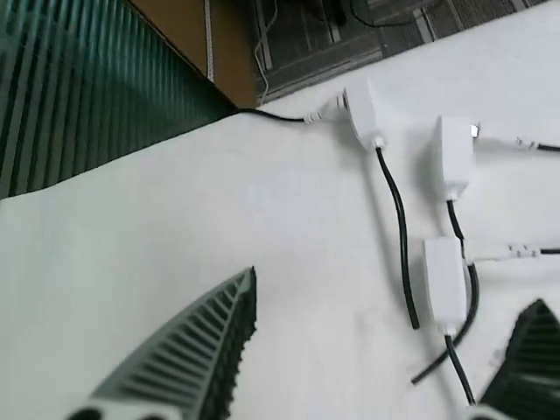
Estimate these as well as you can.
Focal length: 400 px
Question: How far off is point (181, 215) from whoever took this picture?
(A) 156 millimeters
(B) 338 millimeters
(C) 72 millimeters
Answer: B

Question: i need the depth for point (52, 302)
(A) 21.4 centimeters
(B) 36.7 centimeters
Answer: B

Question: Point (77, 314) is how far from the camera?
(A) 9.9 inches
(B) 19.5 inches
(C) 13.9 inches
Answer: C

